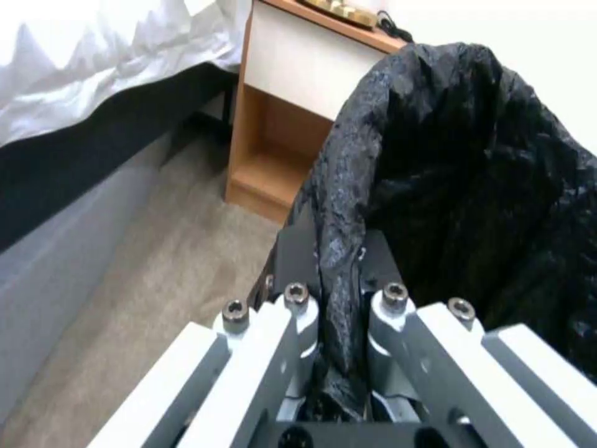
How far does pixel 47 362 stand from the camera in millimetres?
479

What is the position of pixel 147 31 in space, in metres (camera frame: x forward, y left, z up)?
(0.428, 0.218, 0.205)

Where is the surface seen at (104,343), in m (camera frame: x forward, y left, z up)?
(0.527, 0.346, -0.161)

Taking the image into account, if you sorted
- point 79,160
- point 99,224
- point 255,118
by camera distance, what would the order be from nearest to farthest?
1. point 79,160
2. point 99,224
3. point 255,118

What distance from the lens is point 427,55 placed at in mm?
155

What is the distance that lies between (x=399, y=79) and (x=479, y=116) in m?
0.067

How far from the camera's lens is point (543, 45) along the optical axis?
2.901 feet

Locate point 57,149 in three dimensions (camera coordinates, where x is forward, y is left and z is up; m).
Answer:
(0.391, 0.319, 0.071)

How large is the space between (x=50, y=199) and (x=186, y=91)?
35.7cm

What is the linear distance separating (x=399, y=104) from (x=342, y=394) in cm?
10.7

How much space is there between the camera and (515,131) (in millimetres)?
183

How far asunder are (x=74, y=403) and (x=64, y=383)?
3.4 cm

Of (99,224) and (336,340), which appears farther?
(99,224)

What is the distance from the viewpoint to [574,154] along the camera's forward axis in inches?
6.90

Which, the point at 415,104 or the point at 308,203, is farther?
the point at 415,104

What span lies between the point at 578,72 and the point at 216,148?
1154 millimetres

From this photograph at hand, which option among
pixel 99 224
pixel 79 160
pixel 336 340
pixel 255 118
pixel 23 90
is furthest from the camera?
pixel 255 118

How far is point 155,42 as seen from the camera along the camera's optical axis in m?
0.454

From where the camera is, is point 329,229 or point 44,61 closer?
point 329,229

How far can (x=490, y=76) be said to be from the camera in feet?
0.545

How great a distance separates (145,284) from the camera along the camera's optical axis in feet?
2.078

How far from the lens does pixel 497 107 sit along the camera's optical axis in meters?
0.176

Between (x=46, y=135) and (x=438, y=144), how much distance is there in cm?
44.0
